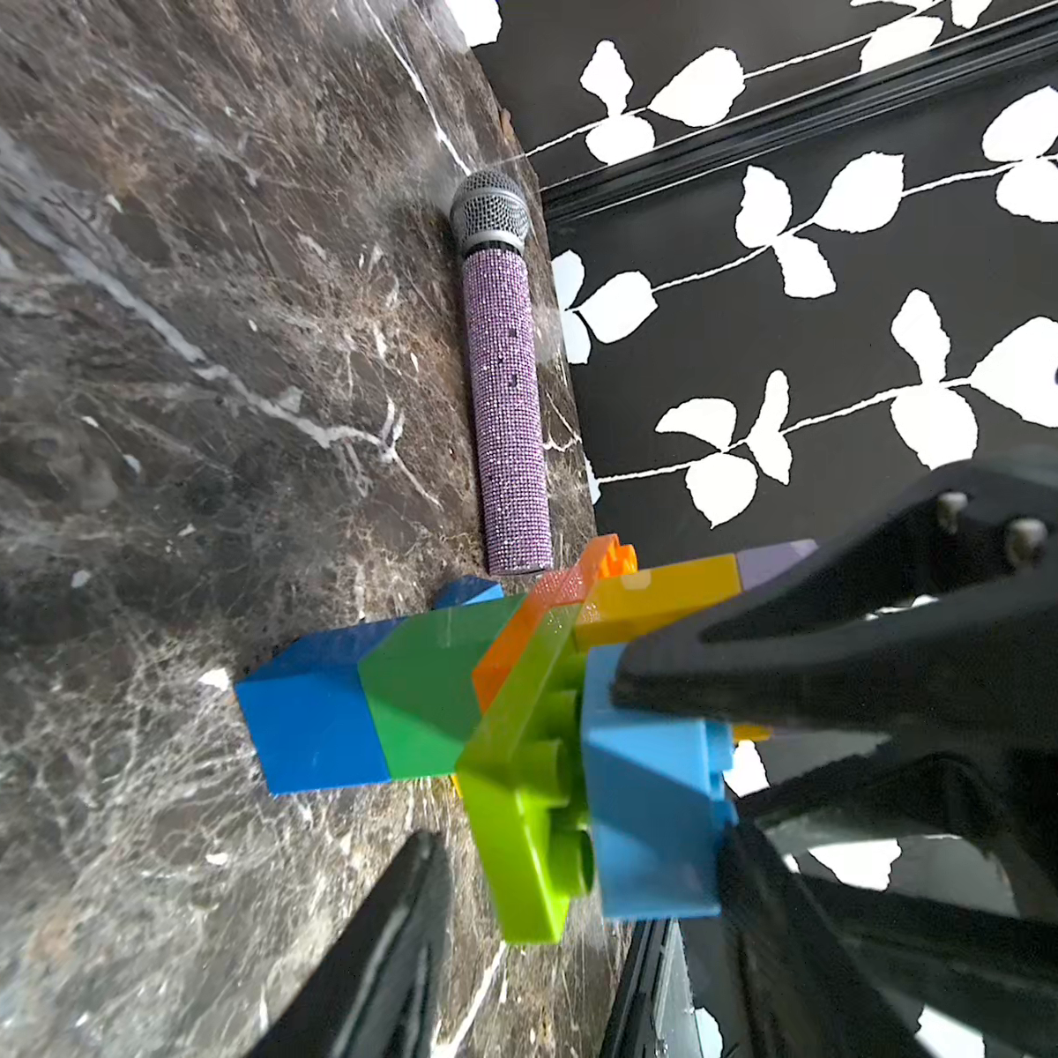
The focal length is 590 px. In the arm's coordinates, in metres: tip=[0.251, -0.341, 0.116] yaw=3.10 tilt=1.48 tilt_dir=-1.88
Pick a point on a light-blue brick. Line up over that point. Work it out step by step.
Light-blue brick: pixel (651, 817)
Going straight down, the gripper lands at: (575, 848)
Error right in the image ≈ -0.003 m
Error up in the image ≈ 0.002 m
Image right, in the arm's axes = (cos(yaw), sin(yaw)) = (cos(3.10), sin(3.10)) = (-0.999, 0.042)
Image up, in the arm's axes = (-sin(yaw), cos(yaw)) = (-0.042, -0.999)
Move = error right * image right + error up * image up = -0.003 * (-0.999, 0.042) + 0.002 * (-0.042, -0.999) = (0.003, -0.002) m
New position = tip + move = (0.251, -0.341) + (0.003, -0.002) = (0.254, -0.343) m
Length of the move = sqrt(0.003^2 + (-0.002)^2) = 0.004 m
Lined up before the move (within 0.02 m)? 0.004 < 0.02, so yes
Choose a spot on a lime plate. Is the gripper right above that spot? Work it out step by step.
Lime plate: pixel (524, 824)
Going straight down, the gripper lands at: (575, 848)
Error right in the image ≈ -0.010 m
Error up in the image ≈ 0.001 m
Image right, in the arm's axes = (cos(yaw), sin(yaw)) = (cos(3.10), sin(3.10)) = (-0.999, 0.042)
Image up, in the arm's axes = (-sin(yaw), cos(yaw)) = (-0.042, -0.999)
Move = error right * image right + error up * image up = -0.010 * (-0.999, 0.042) + 0.001 * (-0.042, -0.999) = (0.010, -0.001) m
New position = tip + move = (0.251, -0.341) + (0.010, -0.001) = (0.261, -0.342) m
Length of the move = sqrt(0.010^2 + (-0.001)^2) = 0.010 m
Lined up (within 0.02 m)? 0.010 < 0.02, so yes
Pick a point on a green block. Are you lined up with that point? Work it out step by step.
Green block: pixel (439, 707)
Going straight down, the gripper lands at: (575, 848)
Error right in the image ≈ 0.019 m (measured in the arm's xy plane; from this camera angle, the point appears left of the landing spot)
Error up in the image ≈ 0.043 m
Image right, in the arm's axes = (cos(yaw), sin(yaw)) = (cos(3.10), sin(3.10)) = (-0.999, 0.042)
Image up, in the arm's axes = (-sin(yaw), cos(yaw)) = (-0.042, -0.999)
Move = error right * image right + error up * image up = 0.019 * (-0.999, 0.042) + 0.043 * (-0.042, -0.999) = (-0.021, -0.042) m
New position = tip + move = (0.251, -0.341) + (-0.021, -0.042) = (0.230, -0.383) m
Length of the move = sqrt((-0.021)^2 + (-0.042)^2) = 0.047 m
Lined up (within 0.02 m)? 0.047 >= 0.02, so no
